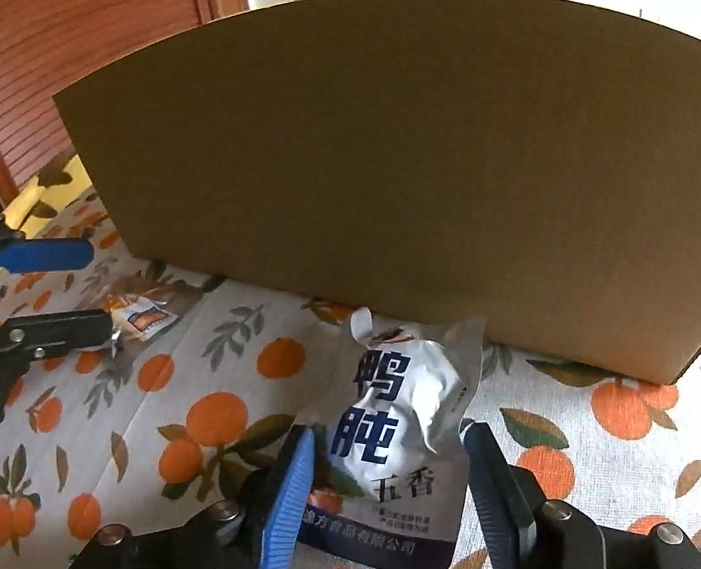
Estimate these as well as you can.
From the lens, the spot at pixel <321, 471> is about 10.6 centimetres away.
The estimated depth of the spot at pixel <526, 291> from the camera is 11.8 centimetres.
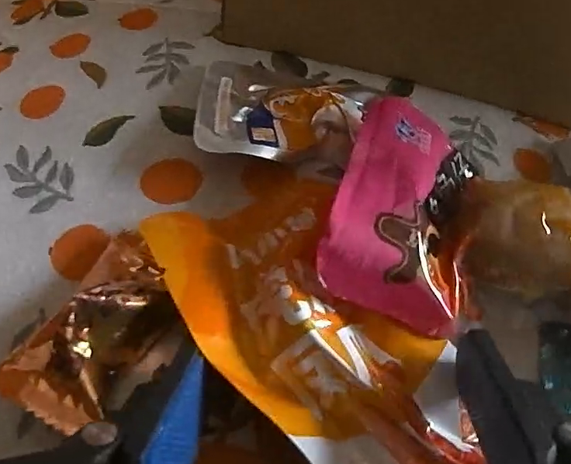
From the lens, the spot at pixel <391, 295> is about 11.6 centimetres away.
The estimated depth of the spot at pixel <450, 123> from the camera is 19.1 centimetres.
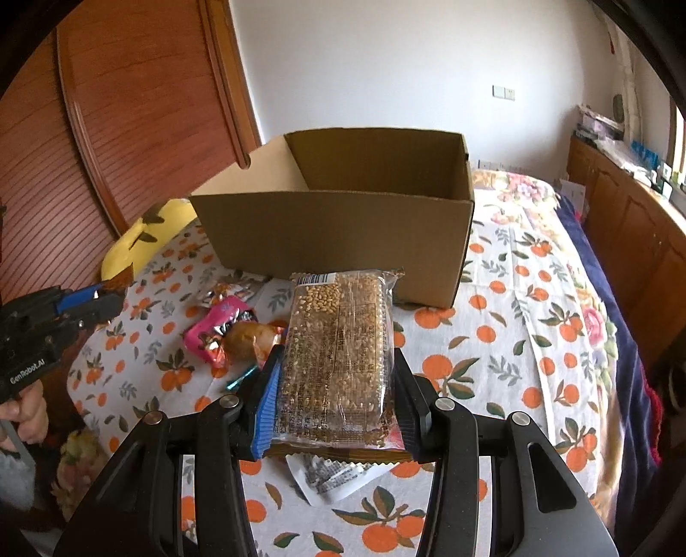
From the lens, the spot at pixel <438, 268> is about 21.6 centimetres away.
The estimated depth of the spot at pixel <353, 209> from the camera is 20.4 centimetres.
